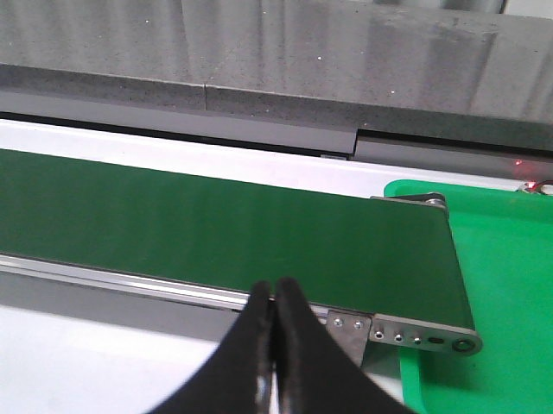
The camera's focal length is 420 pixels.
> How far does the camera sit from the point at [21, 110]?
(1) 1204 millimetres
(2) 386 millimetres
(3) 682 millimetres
(3) 682 millimetres
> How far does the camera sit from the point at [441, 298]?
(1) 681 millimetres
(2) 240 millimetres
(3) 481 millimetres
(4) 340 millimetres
(4) 340 millimetres
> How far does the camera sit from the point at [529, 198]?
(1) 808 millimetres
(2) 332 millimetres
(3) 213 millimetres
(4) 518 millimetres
(4) 518 millimetres
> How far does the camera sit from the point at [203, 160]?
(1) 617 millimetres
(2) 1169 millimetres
(1) 617 millimetres
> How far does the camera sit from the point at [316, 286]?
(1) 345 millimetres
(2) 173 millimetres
(1) 345 millimetres
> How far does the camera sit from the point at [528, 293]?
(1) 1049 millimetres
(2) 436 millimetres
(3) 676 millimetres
(2) 436 millimetres
